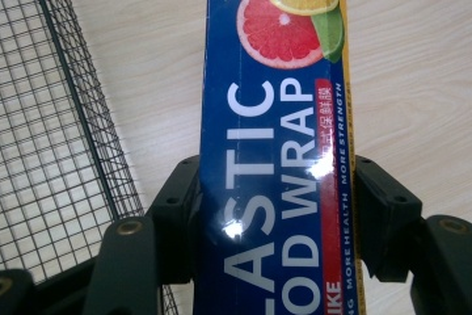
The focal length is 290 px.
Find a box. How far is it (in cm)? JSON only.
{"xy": [279, 265], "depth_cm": 7.7}
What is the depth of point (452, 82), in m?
0.30
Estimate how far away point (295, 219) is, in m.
0.08
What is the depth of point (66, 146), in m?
0.25
